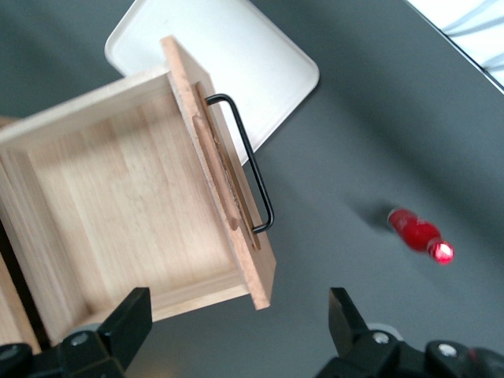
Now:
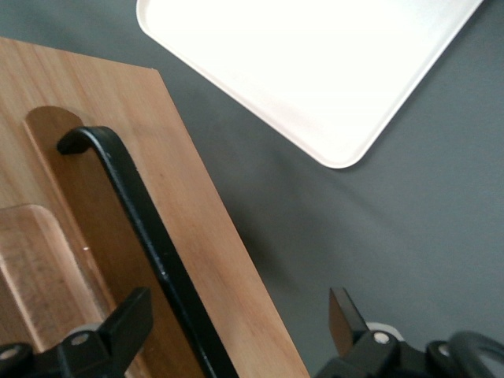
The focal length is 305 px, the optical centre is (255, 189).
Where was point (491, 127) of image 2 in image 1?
[302, 160]
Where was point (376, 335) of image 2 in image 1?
on the gripper
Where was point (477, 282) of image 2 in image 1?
[291, 238]
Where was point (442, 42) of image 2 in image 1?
[285, 115]
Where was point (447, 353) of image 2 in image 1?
on the gripper
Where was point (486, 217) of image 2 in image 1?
[297, 204]
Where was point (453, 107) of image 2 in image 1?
[287, 147]
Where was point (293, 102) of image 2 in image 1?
hidden
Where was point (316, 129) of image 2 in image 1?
hidden
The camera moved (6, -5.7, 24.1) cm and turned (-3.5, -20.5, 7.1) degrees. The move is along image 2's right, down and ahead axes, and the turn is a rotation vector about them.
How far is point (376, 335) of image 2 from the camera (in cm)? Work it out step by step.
In image 1: it moves with the camera, so can't triangulate
Depth: about 9.7 cm
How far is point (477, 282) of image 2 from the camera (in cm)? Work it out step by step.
In image 1: (291, 238)
Lens distortion: small
Corrected for the turn = (291, 238) rotated by (3.5, 20.5, -7.1) degrees = (416, 211)
Parallax in y = 211 - 282 = -71 px
Pixels from centre = 211 - 189 = 22 px
Depth = (focal length * move down - pixels from centre * move ahead) / parallax = (305 * (-5.7) - 22 * 24.1) / (-71) = (-1738.5 - 530.2) / (-71) = -2268.7 / (-71) = 32.0 cm
